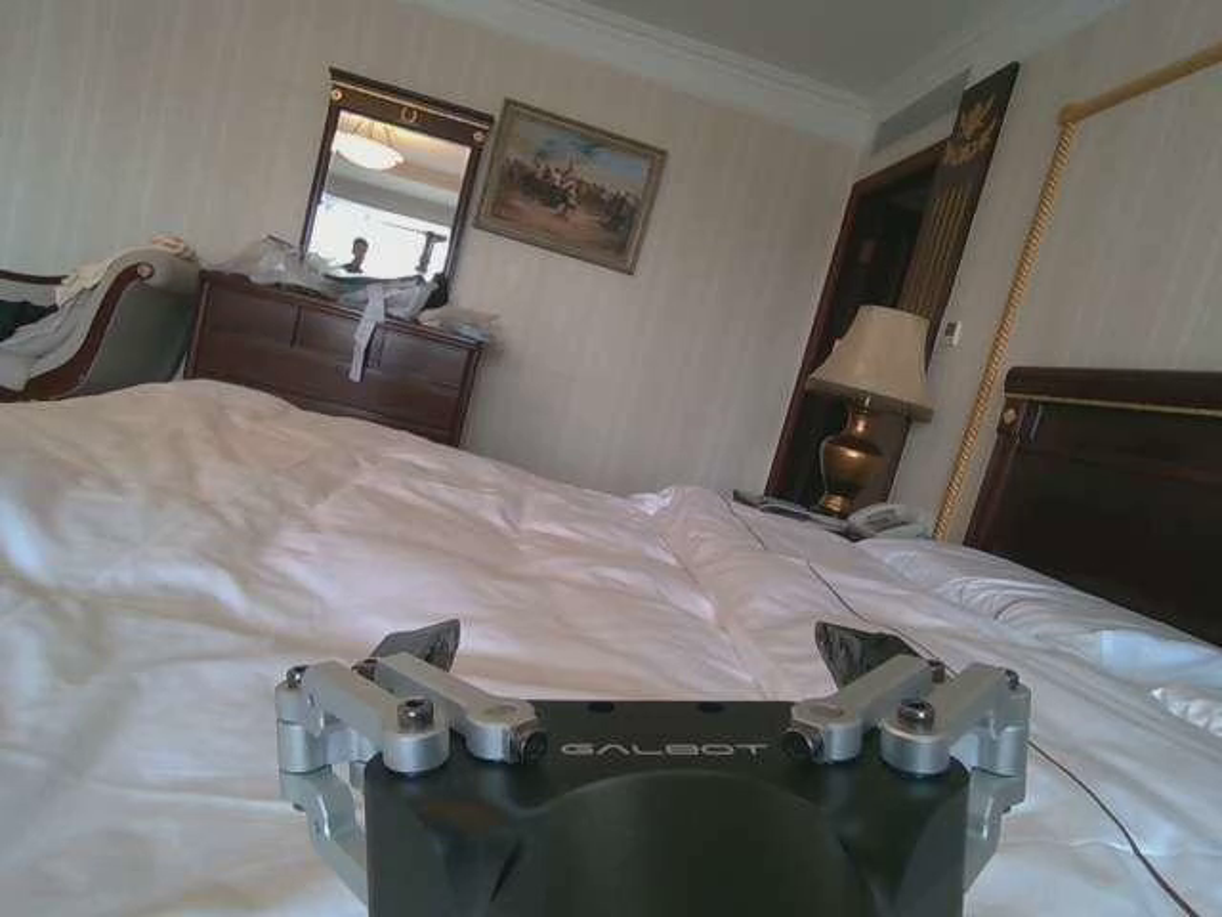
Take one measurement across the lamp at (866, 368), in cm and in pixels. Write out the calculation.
True size ~ 59.2 cm
Edges: (864, 306), (872, 478)
Size in pixels = sqrt((872 - 864)**2 + (478 - 306)**2) = 172 px
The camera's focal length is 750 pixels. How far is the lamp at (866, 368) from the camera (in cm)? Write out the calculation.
Depth = focal length * true size / size in pixels = 750 * 59.2 / 172 = 258.1 cm
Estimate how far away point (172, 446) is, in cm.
110.3
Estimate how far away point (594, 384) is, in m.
3.816
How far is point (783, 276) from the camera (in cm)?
383.7
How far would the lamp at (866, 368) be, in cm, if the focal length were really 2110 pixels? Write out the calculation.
Depth = focal length * true size / size in pixels = 2110 * 59.2 / 172 = 726.2 cm
